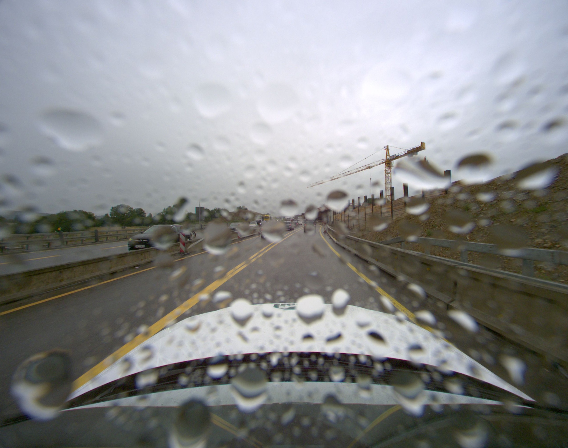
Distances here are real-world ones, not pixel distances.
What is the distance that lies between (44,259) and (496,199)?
22.0 meters

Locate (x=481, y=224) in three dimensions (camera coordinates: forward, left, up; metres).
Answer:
(8.93, -8.13, -0.08)

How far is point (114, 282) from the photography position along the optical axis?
6.93 metres

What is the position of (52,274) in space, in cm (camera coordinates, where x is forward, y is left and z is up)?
(511, 568, -123)

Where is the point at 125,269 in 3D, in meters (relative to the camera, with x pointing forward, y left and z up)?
(7.34, 5.62, -1.60)

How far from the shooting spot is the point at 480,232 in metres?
8.61

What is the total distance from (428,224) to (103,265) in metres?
15.4

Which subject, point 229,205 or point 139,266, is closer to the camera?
point 139,266

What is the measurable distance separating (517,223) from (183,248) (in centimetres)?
1407

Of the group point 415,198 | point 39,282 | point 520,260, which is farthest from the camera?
point 415,198

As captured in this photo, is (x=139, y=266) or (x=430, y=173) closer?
(x=139, y=266)

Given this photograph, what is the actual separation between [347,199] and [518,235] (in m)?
14.6

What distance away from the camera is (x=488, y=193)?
439 inches

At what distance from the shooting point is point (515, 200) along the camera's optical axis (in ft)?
29.4

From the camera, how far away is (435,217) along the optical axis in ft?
42.2

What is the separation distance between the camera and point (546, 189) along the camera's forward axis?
27.6 ft

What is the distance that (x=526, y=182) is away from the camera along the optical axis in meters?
9.60

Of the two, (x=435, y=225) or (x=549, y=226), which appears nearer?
(x=549, y=226)

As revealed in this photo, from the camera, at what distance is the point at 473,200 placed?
11.5 meters

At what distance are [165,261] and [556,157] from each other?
1882 cm

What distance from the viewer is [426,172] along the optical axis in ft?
156

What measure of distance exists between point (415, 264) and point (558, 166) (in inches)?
390

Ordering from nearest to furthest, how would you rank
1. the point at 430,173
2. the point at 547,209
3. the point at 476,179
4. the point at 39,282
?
the point at 39,282 → the point at 547,209 → the point at 476,179 → the point at 430,173
